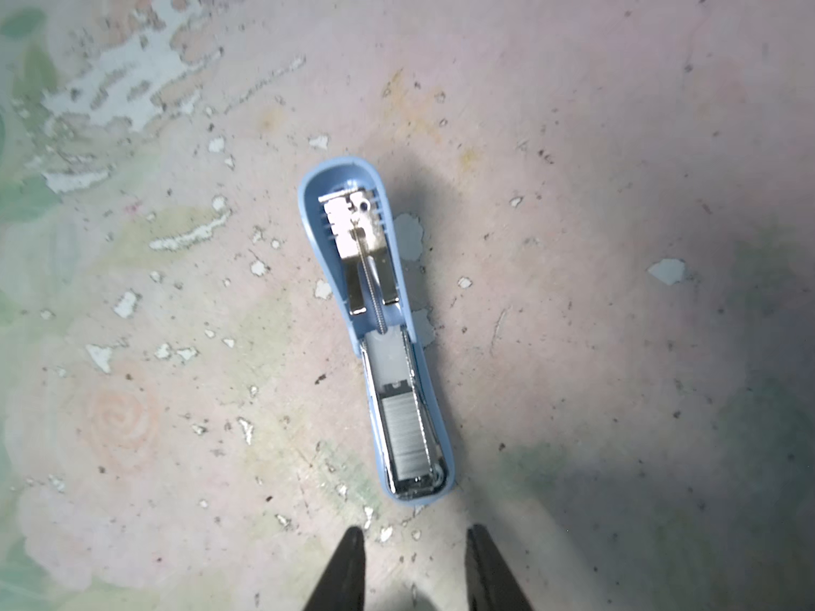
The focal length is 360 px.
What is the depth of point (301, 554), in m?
0.143
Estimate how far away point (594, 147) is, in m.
0.141
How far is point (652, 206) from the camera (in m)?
0.136
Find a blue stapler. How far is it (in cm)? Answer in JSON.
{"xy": [341, 195], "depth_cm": 11.1}
